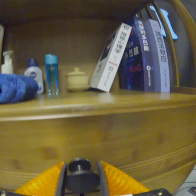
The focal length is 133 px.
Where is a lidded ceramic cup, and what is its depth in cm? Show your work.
Pixel: (77, 79)
Endpoints: (66, 79), (88, 78)
Apparent span = sqrt((88 - 66)^2 + (79 - 78)^2) = 22 px
Physical span ≈ 6.6 cm
Distance = focal length * physical span / apparent span = 133 * 6.6 / 22 = 39.9 cm
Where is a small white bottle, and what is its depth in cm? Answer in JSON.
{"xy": [33, 74], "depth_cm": 39.9}
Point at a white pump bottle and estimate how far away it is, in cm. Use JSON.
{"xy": [7, 62], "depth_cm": 37.4}
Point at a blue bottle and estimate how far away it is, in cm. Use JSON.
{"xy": [51, 73], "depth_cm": 39.6}
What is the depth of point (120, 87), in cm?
47.2
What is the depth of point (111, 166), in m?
0.13
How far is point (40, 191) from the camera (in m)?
0.08
